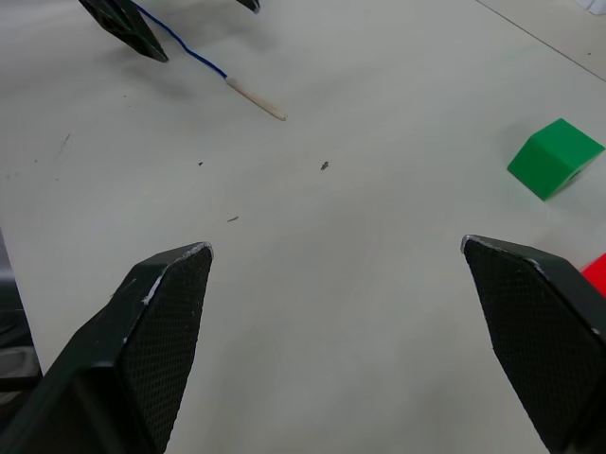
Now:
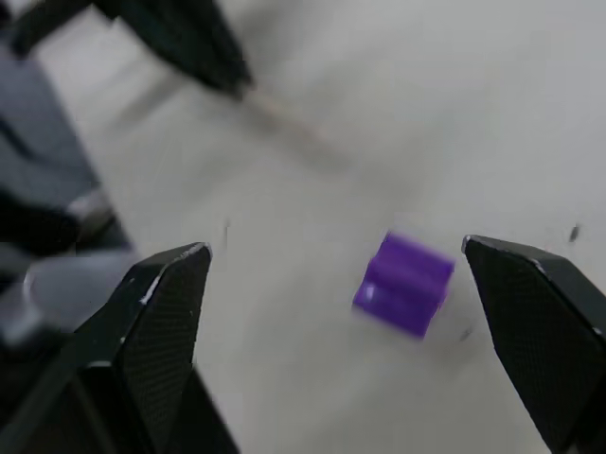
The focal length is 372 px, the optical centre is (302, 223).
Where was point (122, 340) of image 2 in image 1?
on the gripper
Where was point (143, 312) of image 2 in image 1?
on the gripper
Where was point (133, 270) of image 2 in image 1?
on the gripper
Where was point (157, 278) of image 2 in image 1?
on the gripper
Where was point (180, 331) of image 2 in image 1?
on the gripper
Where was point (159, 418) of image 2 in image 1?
on the gripper
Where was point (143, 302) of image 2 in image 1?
on the gripper
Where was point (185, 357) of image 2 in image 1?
on the gripper
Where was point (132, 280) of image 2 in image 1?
on the gripper
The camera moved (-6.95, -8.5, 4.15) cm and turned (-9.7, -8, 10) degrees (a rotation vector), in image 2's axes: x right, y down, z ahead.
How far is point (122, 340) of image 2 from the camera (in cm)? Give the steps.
In image 1: it moves with the camera, so can't triangulate
Depth ≈ 5.7 cm
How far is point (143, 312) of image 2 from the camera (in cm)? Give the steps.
In image 1: it moves with the camera, so can't triangulate
Depth ≈ 6.2 cm
